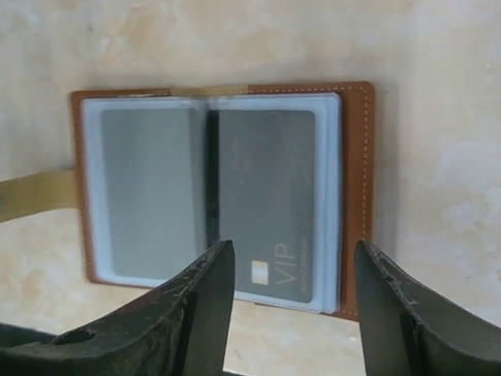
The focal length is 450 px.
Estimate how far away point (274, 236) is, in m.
0.203
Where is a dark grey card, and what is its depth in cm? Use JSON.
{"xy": [264, 137], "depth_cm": 19.7}
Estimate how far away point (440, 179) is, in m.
0.193
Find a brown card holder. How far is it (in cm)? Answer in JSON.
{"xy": [3, 200], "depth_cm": 23.8}
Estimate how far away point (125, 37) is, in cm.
22.3
